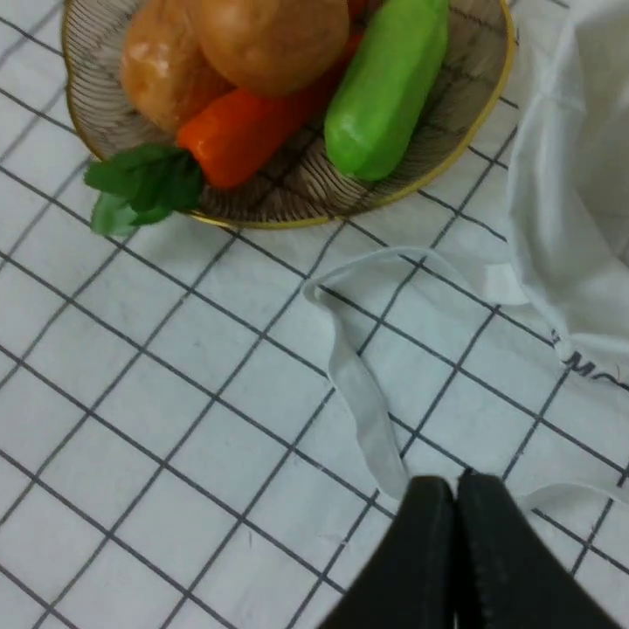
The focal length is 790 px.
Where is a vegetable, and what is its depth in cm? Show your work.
Position in the image: (374, 110)
Edges: (349, 67), (426, 99)
Size in pixels = sqrt((426 - 349)^2 + (99 - 67)^2) = 83 px
Physical size: about 4.5 cm
Depth = focal length * physical size / size in pixels = 790 * 4.5 / 83 = 42.8 cm
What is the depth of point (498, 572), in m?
0.075
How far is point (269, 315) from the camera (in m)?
0.418
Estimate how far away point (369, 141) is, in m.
0.412
